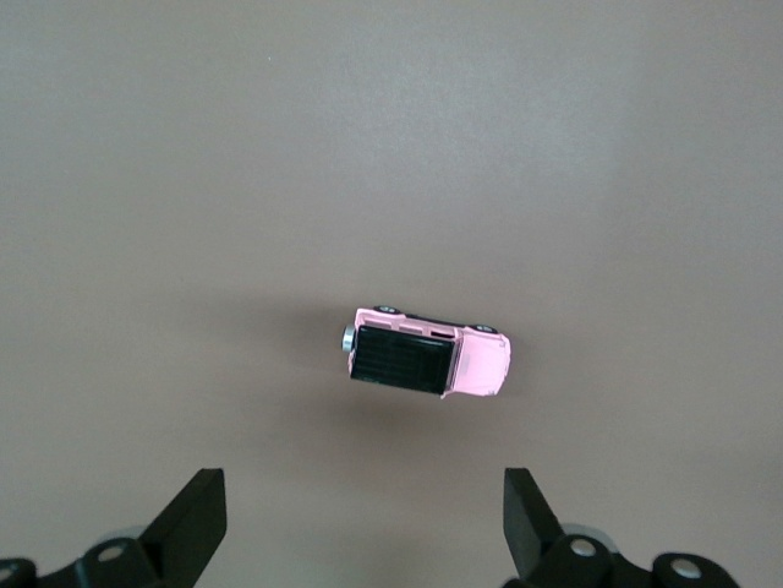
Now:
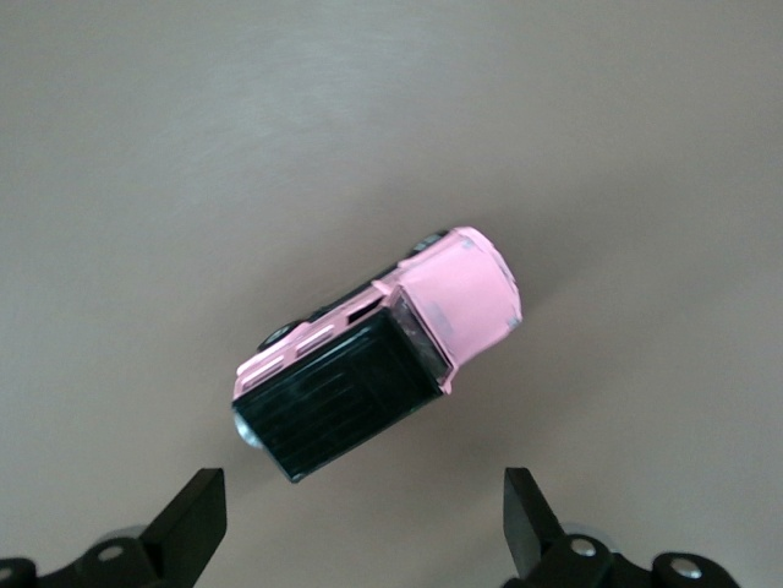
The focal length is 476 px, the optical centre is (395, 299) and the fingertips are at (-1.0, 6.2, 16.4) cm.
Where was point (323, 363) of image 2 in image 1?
[411, 342]
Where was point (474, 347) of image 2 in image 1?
[466, 388]
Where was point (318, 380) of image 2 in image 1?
[403, 346]
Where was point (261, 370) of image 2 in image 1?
[376, 320]
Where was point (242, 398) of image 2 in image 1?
[365, 327]
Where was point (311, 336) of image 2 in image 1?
[409, 325]
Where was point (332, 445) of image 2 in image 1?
[382, 377]
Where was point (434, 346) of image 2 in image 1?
[453, 373]
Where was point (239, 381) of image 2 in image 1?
[360, 317]
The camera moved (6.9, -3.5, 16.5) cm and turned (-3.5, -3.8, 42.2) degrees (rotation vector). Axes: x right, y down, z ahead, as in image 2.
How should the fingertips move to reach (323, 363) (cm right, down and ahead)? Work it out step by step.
In image 1: (411, 342)
Lens distortion: small
Without the rotation = (411, 342) rotated by (3.5, 3.8, -42.2) degrees = (454, 282)
Disparity in x = 454 - 323 = 131 px
Pixels from centre = 454 - 395 = 59 px
Depth = (focal length * move right - pixels from centre * move ahead) / disparity = (476 * 6.9 - 59 * 16.5) / 131 = (3284.4 - 973.5) / 131 = 2310.9 / 131 = 17.6 cm
Right of the camera = (x - centre x) * depth / focal length = (323 - 395) * 17.6 / 476 = -2.7 cm
Down from the camera = (y - centre y) * depth / focal length = (363 - 299) * 17.6 / 476 = 2.4 cm
Offset = (right, down, depth) - fingertips = (-2.7, 2.4, 17.6) - (-1.0, 6.2, 16.4) = (-1.7, -3.8, 1.2) cm
Between the fingers? no
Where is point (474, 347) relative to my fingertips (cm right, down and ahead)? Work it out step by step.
In image 1: (466, 388)
Lens distortion: small
Without the rotation = (466, 388) rotated by (3.5, 3.8, -42.2) degrees = (527, 280)
Disparity in y = 280 - 347 = -67 px
Pixels from centre = 280 - 299 = -19 px
Depth = (focal length * move down - pixels from centre * move ahead) / disparity = (476 * (-3.5) - (-19) * 16.5) / (-67) = (-1666 - (-313.5)) / (-67) = -1352.5 / (-67) = 20.2 cm
Right of the camera = (x - centre x) * depth / focal length = (474 - 395) * 20.2 / 476 = 3.4 cm
Down from the camera = (y - centre y) * depth / focal length = (347 - 299) * 20.2 / 476 = 2.0 cm
Offset = (right, down, depth) - fingertips = (3.4, 2.0, 20.2) - (-1.0, 6.2, 16.4) = (4.4, -4.2, 3.8) cm
Between the fingers? no
